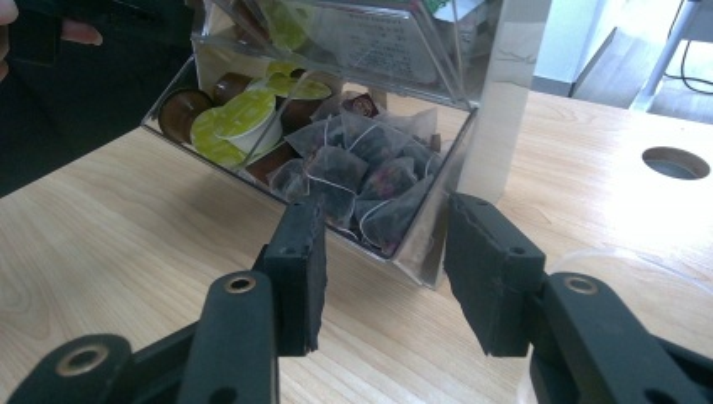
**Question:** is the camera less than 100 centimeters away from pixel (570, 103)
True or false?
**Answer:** true

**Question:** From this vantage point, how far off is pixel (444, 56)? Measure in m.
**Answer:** 0.168 meters

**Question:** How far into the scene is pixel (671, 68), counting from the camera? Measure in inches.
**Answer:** 65.6 inches

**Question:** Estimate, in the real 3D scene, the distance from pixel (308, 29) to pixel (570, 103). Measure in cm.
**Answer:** 34.8 centimeters

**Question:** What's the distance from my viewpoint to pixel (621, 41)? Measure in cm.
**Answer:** 201.8 centimeters

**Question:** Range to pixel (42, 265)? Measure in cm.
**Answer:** 30.6 centimeters

